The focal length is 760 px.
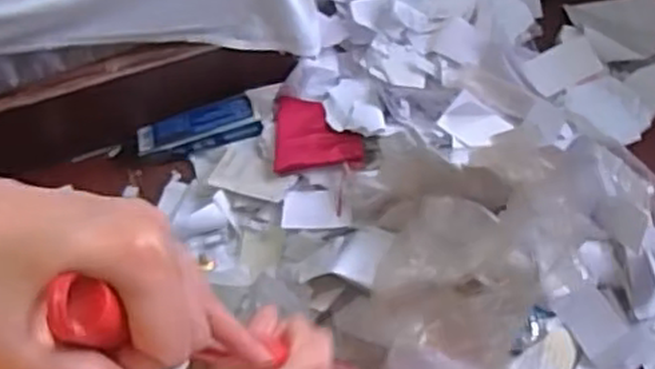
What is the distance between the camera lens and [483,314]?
112.8cm

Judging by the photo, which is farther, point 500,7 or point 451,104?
point 500,7

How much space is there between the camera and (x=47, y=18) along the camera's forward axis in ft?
3.785

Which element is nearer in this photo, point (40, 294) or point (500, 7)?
point (40, 294)

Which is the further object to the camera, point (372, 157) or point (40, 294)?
point (372, 157)

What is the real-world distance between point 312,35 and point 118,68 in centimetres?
32.2

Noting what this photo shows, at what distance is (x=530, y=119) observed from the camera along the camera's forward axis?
1.239m

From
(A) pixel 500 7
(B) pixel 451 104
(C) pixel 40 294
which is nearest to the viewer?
(C) pixel 40 294

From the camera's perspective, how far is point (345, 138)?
132.8cm

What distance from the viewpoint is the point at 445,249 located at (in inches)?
46.68

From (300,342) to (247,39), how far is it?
0.845 m

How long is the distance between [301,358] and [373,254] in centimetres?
75.2

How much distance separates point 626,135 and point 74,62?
0.954m

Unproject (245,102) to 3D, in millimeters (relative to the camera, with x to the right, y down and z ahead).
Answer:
(-148, -153, 1414)

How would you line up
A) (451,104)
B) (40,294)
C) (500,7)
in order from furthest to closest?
(500,7) > (451,104) > (40,294)

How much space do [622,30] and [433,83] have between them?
1.288ft

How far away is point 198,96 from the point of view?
4.624 ft

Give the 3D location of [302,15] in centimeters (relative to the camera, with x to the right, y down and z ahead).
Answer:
(-4.0, -28.2, 125.6)

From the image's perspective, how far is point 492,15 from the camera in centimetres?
139.7

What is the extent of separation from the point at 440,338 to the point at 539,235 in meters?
0.224

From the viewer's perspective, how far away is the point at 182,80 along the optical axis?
1381 millimetres

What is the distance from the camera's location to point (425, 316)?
1220mm

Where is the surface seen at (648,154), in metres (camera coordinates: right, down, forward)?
(0.593, -0.054, 1.345)
